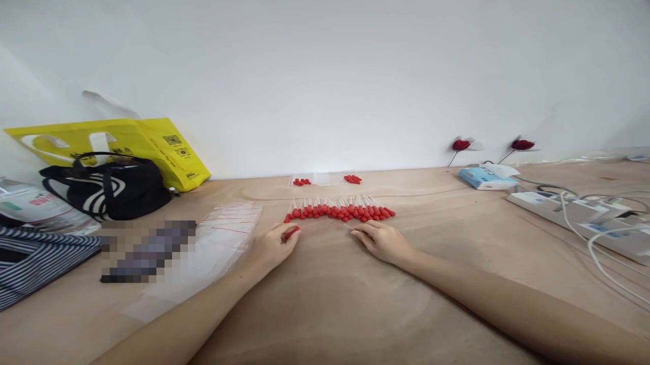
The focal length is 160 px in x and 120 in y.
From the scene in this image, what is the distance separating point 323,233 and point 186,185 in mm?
539

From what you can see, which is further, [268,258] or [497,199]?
[497,199]

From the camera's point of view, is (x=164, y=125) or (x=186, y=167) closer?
(x=164, y=125)

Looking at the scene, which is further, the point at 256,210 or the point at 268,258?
the point at 256,210

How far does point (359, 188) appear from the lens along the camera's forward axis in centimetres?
53.5

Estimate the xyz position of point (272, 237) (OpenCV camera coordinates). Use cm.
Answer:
(-10.3, 12.6, 27.6)

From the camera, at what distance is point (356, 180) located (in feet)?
1.878

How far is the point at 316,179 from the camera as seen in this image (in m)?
0.607

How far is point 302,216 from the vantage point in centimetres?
40.0

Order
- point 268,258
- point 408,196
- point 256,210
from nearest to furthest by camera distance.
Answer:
point 268,258, point 256,210, point 408,196

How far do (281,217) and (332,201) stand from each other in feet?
0.479

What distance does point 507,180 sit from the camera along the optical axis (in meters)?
0.482

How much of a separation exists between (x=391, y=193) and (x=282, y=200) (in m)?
0.334

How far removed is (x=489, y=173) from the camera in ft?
1.694

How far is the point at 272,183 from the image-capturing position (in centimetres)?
58.8

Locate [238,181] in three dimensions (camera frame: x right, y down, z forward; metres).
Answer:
(-0.363, -0.006, 0.617)

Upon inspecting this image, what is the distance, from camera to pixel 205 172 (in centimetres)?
63.0

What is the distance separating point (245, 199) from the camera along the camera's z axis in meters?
0.495

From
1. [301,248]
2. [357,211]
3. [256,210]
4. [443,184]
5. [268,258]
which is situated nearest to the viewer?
[268,258]

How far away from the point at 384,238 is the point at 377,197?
22.2cm

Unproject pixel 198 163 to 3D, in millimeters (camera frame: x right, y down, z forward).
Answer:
(-509, -96, 608)

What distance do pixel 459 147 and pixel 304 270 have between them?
723mm

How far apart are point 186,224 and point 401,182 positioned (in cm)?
63.7
